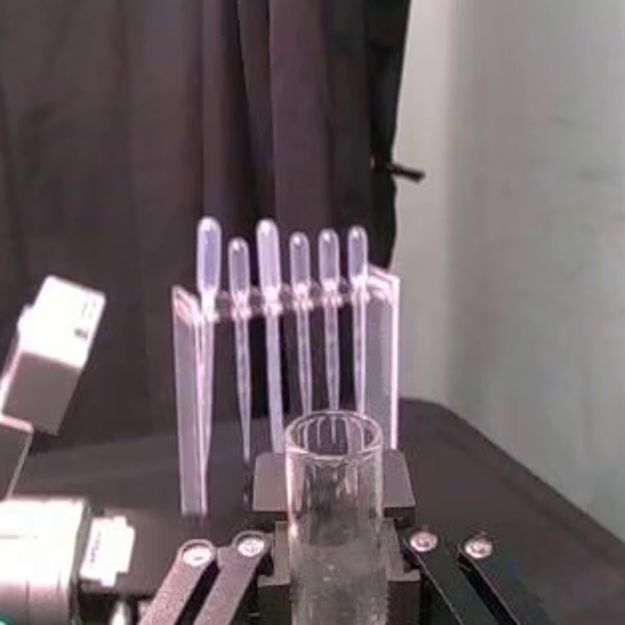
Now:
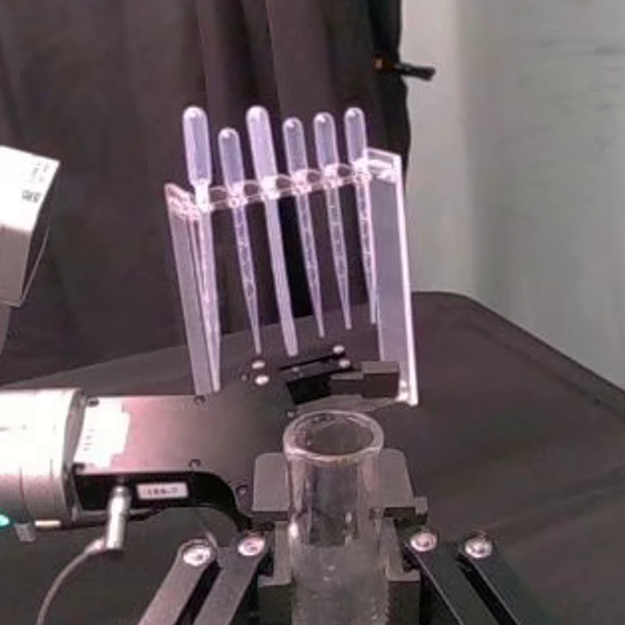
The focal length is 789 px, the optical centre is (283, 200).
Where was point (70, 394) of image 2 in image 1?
[80, 505]
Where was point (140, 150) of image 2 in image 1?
[132, 226]
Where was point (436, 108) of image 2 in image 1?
[422, 207]
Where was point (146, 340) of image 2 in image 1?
[121, 414]
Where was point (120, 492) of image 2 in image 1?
[122, 609]
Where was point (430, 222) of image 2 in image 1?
[407, 317]
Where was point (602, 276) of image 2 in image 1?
[574, 391]
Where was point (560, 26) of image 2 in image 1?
[548, 147]
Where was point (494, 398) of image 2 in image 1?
[470, 519]
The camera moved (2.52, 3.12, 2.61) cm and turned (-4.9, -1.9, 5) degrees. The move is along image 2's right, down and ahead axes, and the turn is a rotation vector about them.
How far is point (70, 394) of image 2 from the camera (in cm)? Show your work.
Same point in image 1: (80, 505)
Lens distortion: small
Without the rotation = (80, 505) rotated by (4.9, 1.9, -5) degrees = (137, 443)
Shift in x = 137 - 70 = 67 px
Pixels from centre = 137 - 283 = -146 px
Depth = (focal length * move right - pixels from centre * move ahead) / shift = (789 * 2.52 - (-146) * 2.61) / 67 = (1988.28 - (-381.06)) / 67 = 2369.34 / 67 = 35.4 cm
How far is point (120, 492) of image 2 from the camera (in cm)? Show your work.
Same point in image 1: (122, 609)
Lens distortion: small
Without the rotation = (122, 609) rotated by (4.9, 1.9, -5) degrees = (187, 536)
Shift in x = 187 - 120 = 67 px
Pixels from centre = 187 - 283 = -96 px
Depth = (focal length * move right - pixels from centre * move ahead) / shift = (789 * 2.52 - (-96) * 2.61) / 67 = (1988.28 - (-250.56)) / 67 = 2238.84 / 67 = 33.4 cm
